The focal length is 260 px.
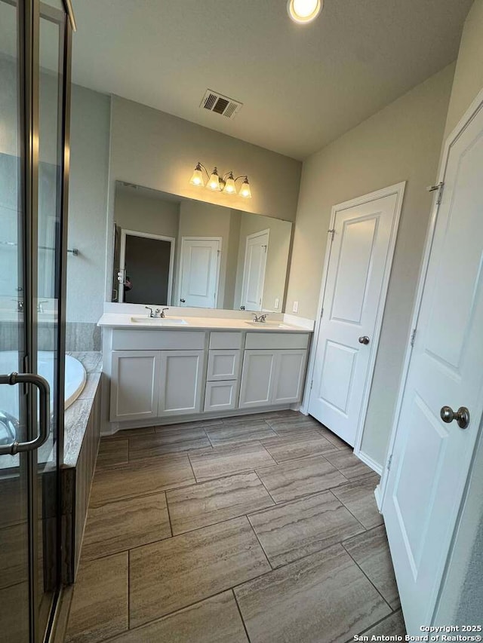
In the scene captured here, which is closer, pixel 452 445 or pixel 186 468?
pixel 452 445

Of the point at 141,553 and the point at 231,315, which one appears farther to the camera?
the point at 231,315

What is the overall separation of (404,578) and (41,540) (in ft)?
4.48

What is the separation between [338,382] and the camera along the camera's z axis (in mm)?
2309

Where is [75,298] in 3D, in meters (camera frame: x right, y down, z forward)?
(-1.44, -0.20, 2.25)

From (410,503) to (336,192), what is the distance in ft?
7.83

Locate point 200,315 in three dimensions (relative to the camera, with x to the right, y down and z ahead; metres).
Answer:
(-0.43, -0.06, 2.71)

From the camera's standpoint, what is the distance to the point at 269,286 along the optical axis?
2975 millimetres

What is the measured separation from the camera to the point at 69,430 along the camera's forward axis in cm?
117

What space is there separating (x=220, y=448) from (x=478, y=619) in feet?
5.11

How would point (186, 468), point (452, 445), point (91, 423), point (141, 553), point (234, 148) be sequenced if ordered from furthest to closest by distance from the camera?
point (234, 148), point (186, 468), point (91, 423), point (141, 553), point (452, 445)

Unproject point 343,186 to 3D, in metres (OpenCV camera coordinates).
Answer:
(0.92, -1.23, 2.34)

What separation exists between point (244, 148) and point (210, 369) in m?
2.24

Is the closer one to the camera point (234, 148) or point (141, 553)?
point (141, 553)

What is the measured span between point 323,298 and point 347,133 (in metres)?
1.49

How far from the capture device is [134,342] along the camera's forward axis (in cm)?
195

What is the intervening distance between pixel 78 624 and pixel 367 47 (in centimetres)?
306

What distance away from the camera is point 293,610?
102cm

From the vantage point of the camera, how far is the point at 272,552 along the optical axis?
48.5 inches

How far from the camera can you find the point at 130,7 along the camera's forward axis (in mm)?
1438

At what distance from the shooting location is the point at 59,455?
0.93 meters

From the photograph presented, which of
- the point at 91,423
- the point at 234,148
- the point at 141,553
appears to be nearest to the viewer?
the point at 141,553

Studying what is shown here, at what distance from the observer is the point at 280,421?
8.18 ft
